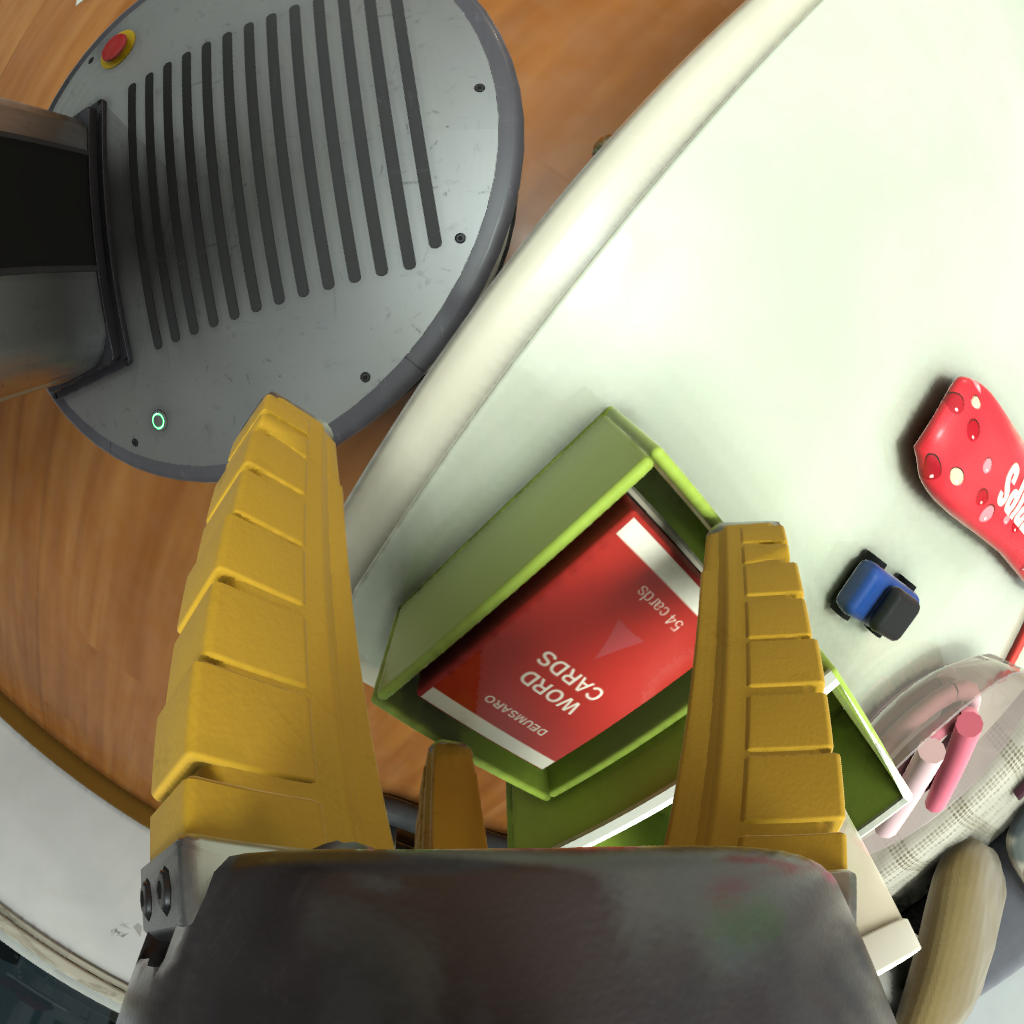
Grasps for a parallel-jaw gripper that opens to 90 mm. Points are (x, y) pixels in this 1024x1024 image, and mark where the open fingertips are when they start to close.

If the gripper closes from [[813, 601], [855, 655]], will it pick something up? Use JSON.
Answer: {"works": false, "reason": "slips"}

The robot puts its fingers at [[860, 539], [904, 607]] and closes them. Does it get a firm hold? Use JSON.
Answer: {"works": true}

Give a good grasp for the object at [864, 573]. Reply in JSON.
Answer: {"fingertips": [[849, 630], [913, 569]]}

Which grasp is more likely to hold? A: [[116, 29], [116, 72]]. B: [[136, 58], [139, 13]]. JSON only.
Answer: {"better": "A", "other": "misses"}

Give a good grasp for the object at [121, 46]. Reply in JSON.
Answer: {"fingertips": [[102, 70], [135, 26]]}

